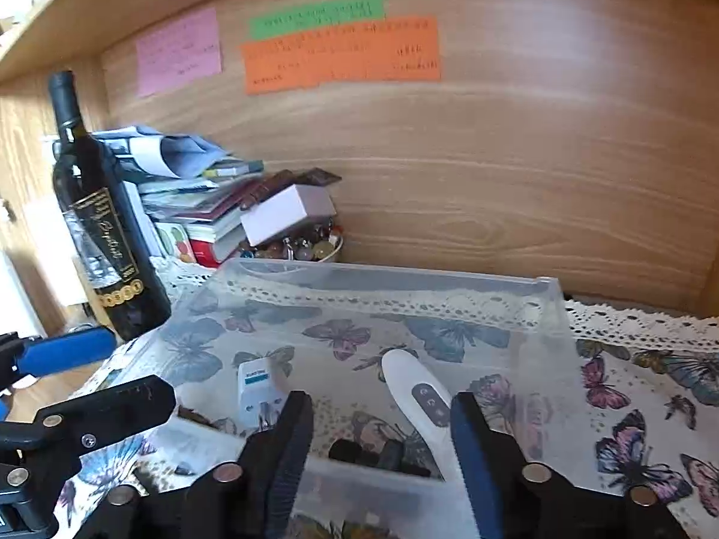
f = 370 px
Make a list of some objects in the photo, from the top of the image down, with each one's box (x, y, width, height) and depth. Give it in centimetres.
pink sticky note: [136, 7, 85, 89]; 31.4 cm
orange sticky note: [242, 17, 199, 77]; 27.3 cm
stack of books: [124, 158, 139, 110]; 31.2 cm
small white box: [241, 185, 94, 61]; 32.4 cm
bowl of beads: [237, 220, 107, 42]; 35.4 cm
white thermometer: [381, 349, 82, 134]; 23.4 cm

